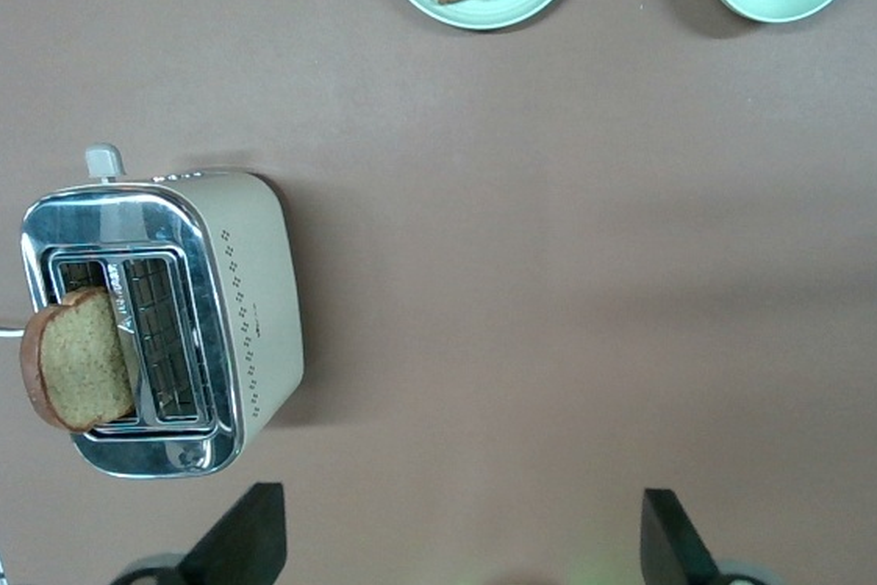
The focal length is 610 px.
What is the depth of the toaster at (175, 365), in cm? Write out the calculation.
Real size ≈ 24.7 cm
Opposite edges: (143, 180), (194, 474)
Size in pixels = √((194 - 143)² + (474 - 180)²) = 298 px
Depth = focal length · real size / size in pixels = 610 · 24.7 / 298 = 50.6 cm
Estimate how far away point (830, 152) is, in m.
0.607
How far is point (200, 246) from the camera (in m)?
0.465
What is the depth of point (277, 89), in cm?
60.4
